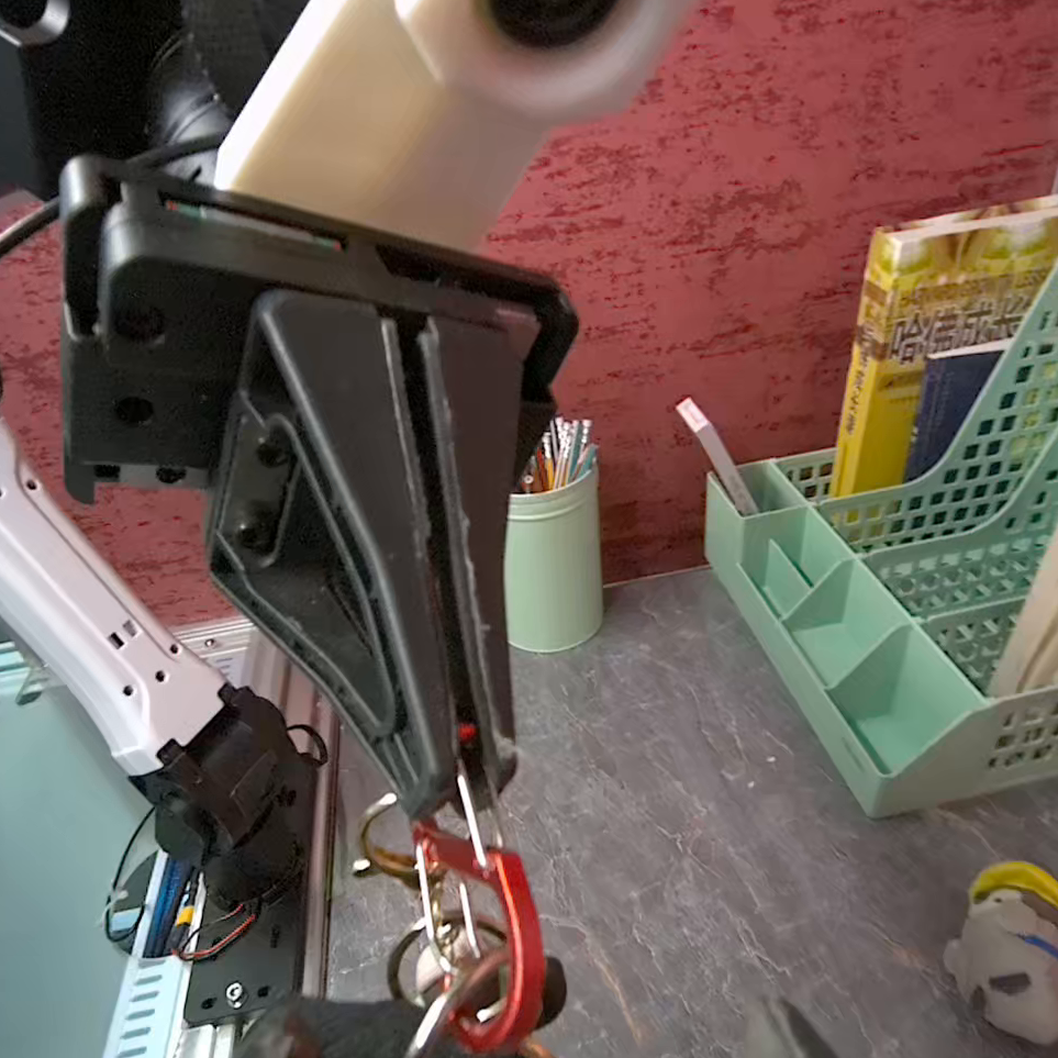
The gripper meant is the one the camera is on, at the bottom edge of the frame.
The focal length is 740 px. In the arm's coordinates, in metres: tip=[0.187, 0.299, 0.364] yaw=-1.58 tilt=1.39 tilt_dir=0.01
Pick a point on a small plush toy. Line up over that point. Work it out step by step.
Small plush toy: pixel (1040, 965)
Where the gripper would land: below the picture
Error right in the picture ≈ 0.241 m
Error up in the picture ≈ 0.166 m
Picture right, in the arm's axes = (cos(yaw), sin(yaw)) = (cos(-1.58), sin(-1.58)) = (-0.009, -1.000)
Picture up, in the arm's axes = (-sin(yaw), cos(yaw)) = (1.000, -0.009)
Move = error right × picture right + error up × picture up = 0.241 × (-0.009, -1.000) + 0.166 × (1.000, -0.009) = (0.164, -0.242) m
Goal = tip + move = (0.187, 0.299) + (0.164, -0.242) = (0.351, 0.057) m
Length of the move = √(0.164² + (-0.242)²) = 0.292 m
Lined up before moving (within 0.02 m)? 0.292 ≥ 0.02, so no
